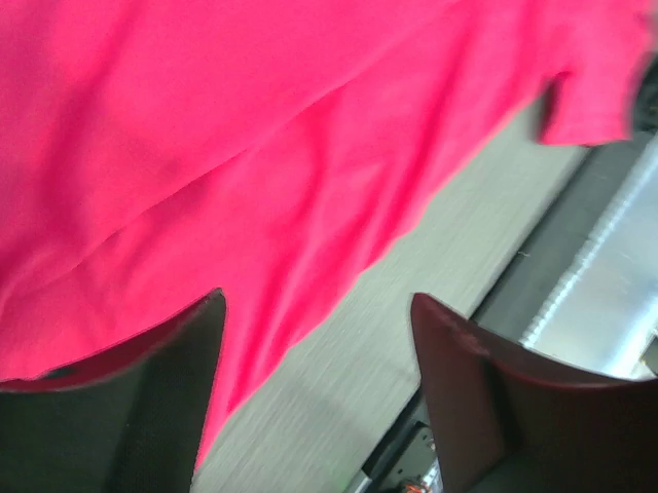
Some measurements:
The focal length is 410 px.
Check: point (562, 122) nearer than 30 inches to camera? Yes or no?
Yes.
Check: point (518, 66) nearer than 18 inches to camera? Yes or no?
Yes.
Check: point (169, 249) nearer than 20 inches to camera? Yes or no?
Yes.
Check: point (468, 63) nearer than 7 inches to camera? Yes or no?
No.
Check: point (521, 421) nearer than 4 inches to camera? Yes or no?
Yes.
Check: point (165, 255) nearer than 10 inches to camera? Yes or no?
Yes.
